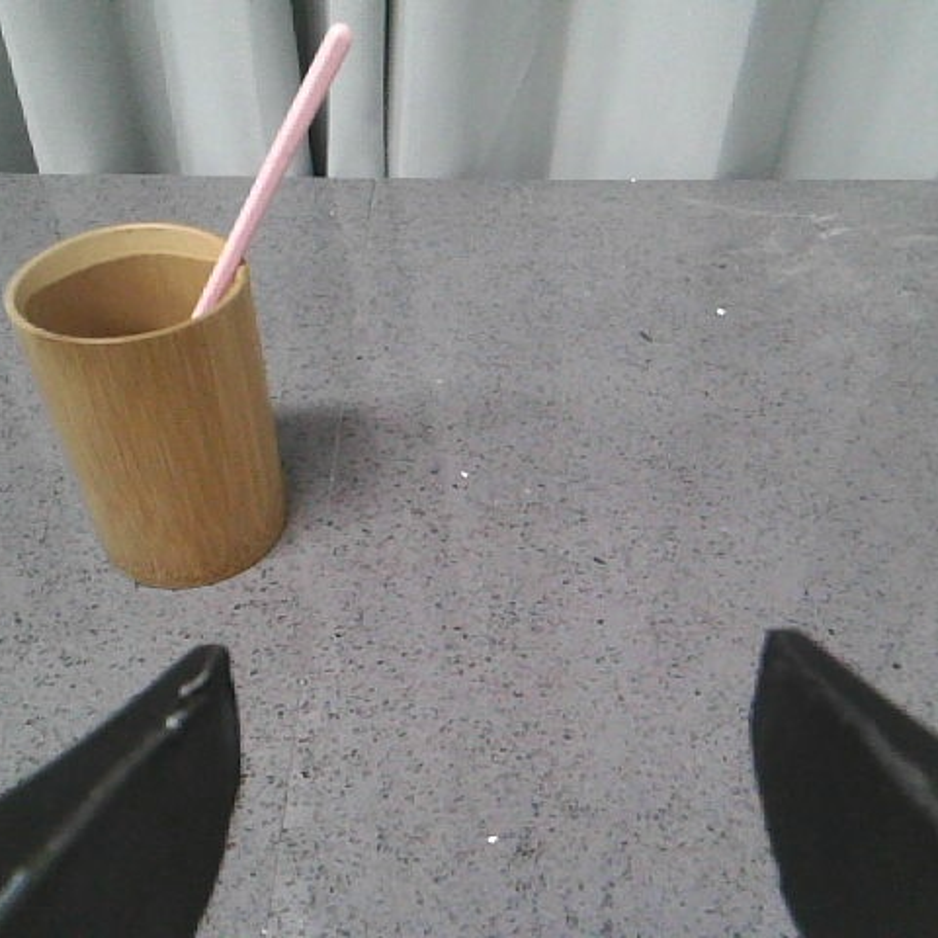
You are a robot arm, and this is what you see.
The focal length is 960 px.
Q: If the camera image were accidentally flipped horizontally twice, which side of the gripper would the bamboo cylinder at (x=155, y=391) be on, right or left?
A: left
Q: Would the NumPy slice img[:, img.shape[1] // 2:] include the bamboo cylinder at (x=155, y=391)?
A: no
